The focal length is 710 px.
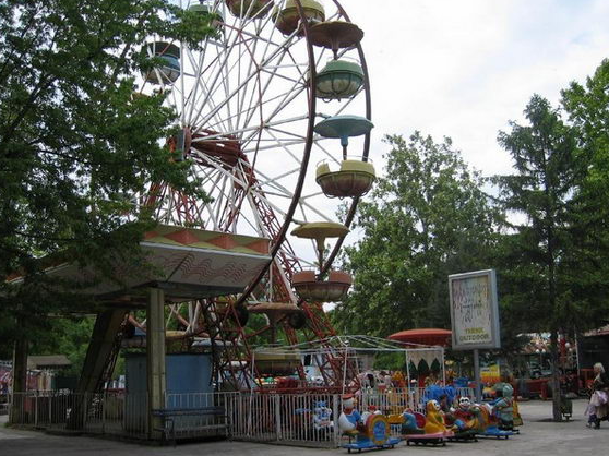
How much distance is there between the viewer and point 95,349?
2160cm

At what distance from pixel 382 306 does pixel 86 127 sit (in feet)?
88.7

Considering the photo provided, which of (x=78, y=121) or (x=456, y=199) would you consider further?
(x=456, y=199)

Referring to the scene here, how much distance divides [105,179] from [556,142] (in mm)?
14955

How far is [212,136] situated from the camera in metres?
22.1

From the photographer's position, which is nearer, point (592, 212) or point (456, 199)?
point (592, 212)

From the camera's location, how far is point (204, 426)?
1697cm

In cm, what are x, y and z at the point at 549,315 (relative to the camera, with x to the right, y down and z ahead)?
(735, 264, 2113)

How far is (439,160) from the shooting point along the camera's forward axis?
39.9m

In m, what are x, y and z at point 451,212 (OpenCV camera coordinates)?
(7.76, -0.84, 37.29)

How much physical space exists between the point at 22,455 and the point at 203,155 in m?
10.3

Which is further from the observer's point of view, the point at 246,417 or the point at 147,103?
the point at 246,417

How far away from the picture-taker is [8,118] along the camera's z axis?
12.2m

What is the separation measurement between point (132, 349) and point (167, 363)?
1109 centimetres

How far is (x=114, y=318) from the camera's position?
22112mm

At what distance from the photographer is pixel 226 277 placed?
59.0 ft

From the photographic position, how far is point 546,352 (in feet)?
159

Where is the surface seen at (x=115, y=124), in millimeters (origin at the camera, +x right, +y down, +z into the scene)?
(-3318, -1807, 12417)

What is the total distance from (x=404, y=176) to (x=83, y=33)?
28.8m

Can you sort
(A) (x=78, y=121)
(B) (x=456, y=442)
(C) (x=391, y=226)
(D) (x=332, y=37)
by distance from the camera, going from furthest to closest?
(C) (x=391, y=226), (D) (x=332, y=37), (B) (x=456, y=442), (A) (x=78, y=121)

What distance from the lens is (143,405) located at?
1726 centimetres

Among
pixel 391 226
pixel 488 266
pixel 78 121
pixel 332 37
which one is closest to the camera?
pixel 78 121

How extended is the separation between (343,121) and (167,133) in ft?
22.5
